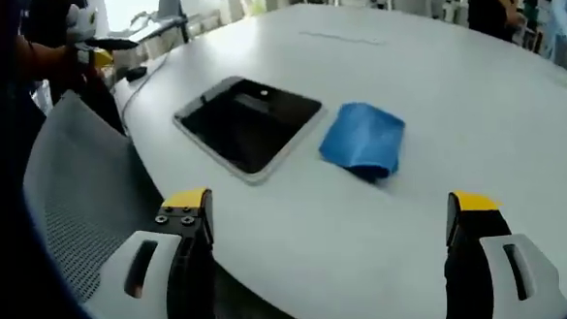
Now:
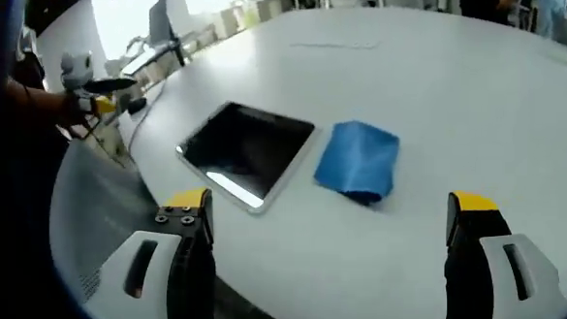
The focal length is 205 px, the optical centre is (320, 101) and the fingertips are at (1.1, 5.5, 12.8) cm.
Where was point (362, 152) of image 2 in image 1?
[369, 130]
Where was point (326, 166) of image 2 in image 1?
[331, 141]
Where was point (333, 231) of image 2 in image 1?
[336, 206]
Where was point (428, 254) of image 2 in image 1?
[431, 246]
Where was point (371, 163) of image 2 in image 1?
[378, 141]
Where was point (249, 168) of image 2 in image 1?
[249, 139]
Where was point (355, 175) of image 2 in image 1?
[361, 151]
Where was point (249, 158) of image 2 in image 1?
[250, 131]
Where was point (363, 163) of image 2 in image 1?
[370, 141]
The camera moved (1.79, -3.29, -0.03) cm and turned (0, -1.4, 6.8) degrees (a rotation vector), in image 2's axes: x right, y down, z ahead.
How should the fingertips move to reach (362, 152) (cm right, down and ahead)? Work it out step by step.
In image 1: (369, 130)
Lens distortion: small
With the camera's turn undone = (369, 130) rotated by (0, 1.4, -6.8) degrees = (377, 124)
Shift in y = 124 − 152 = -28 px
Pixels from centre = 124 − 101 = 23 px
Depth = (focal length × move down − pixels from centre × move ahead) / shift = (205 × (-3.29) − 23 × (-0.03)) / (-28) = (-674.45 − (-0.69)) / (-28) = -673.76 / (-28) = 24.1 cm
Right of the camera ≈ 5.0 cm
Down from the camera ≈ 6.1 cm
Offset = (right, down, depth) − fingertips = (5.0, 6.1, 24.1) − (1.1, 5.5, 12.8) = (3.9, 0.6, 11.3) cm
Between the fingers? no
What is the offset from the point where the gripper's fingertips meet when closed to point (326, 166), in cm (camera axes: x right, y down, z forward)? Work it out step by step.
In image 1: (331, 141)
Lens distortion: small
With the camera's turn undone = (331, 141) rotated by (0, 1.4, -6.8) degrees = (341, 139)
Shift in y = 139 − 166 = -27 px
Pixels from centre = 139 − 101 = 38 px
Depth = (focal length × move down − pixels from centre × move ahead) / shift = (205 × (-3.29) − 38 × (-0.03)) / (-27) = (-674.45 − (-1.14)) / (-27) = -673.31 / (-27) = 24.9 cm
Right of the camera ≈ 0.7 cm
Down from the camera ≈ 8.2 cm
Offset = (right, down, depth) − fingertips = (0.7, 8.2, 24.9) − (1.1, 5.5, 12.8) = (-0.4, 2.7, 12.1) cm
Between the fingers? no
